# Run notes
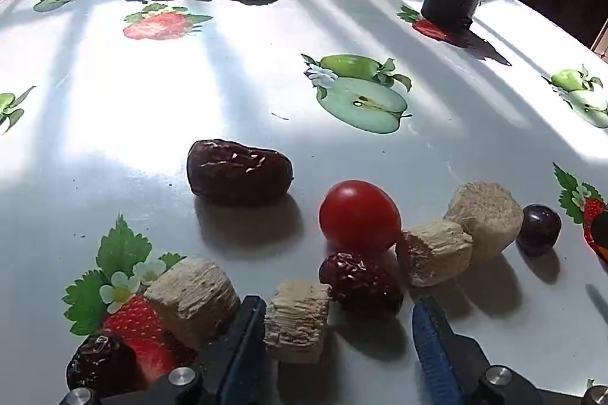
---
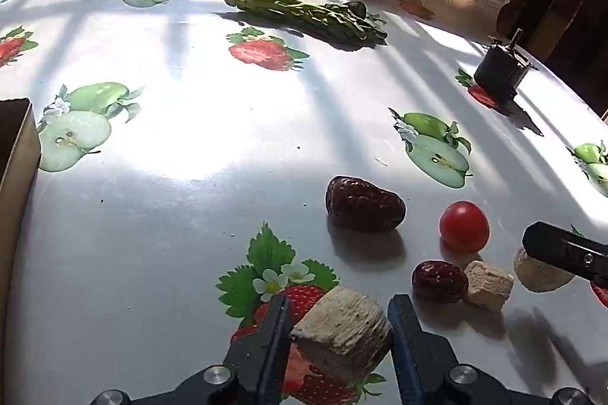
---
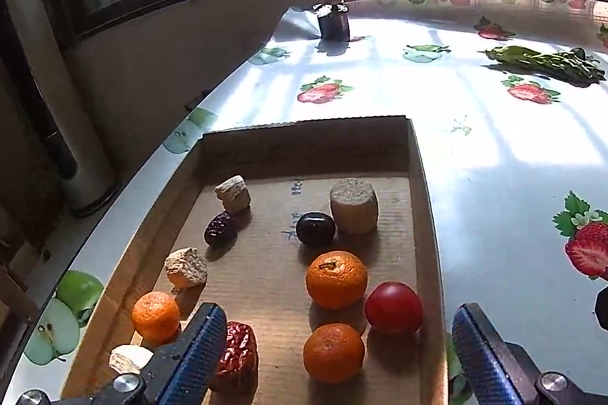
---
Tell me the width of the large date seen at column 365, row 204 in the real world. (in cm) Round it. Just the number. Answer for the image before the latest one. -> 3
